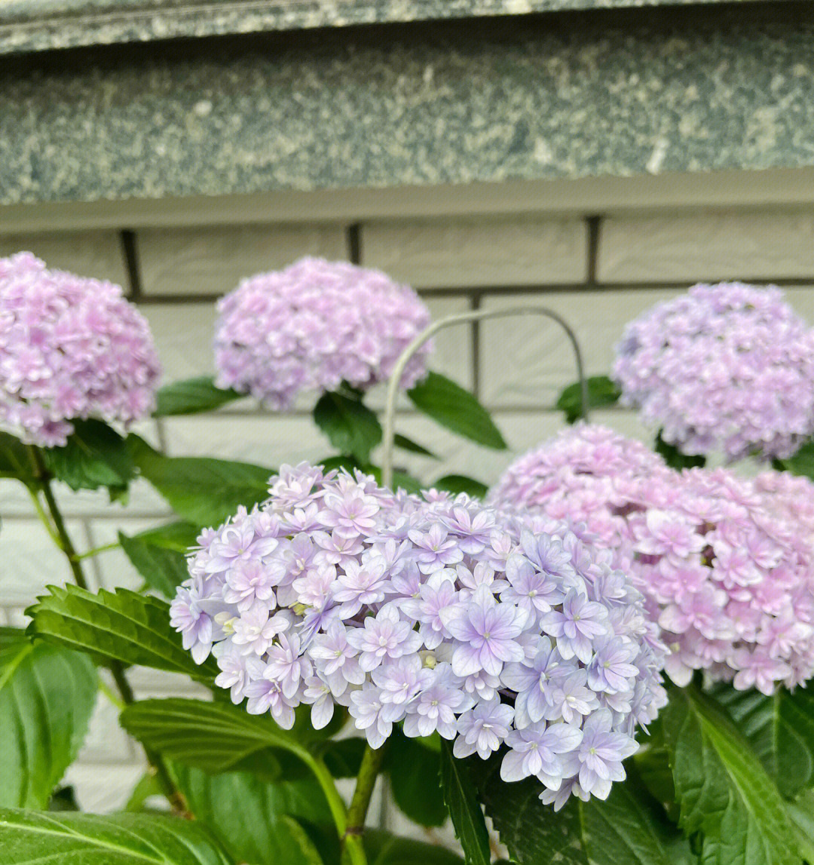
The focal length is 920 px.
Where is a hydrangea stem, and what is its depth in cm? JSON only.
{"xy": [83, 583], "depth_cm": 56.7}
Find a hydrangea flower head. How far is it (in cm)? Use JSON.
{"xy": [426, 624], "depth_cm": 34.0}
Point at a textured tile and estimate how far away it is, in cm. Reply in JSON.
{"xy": [478, 251], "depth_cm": 76.2}
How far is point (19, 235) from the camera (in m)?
0.772
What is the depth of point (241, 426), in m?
0.816
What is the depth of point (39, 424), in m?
0.509
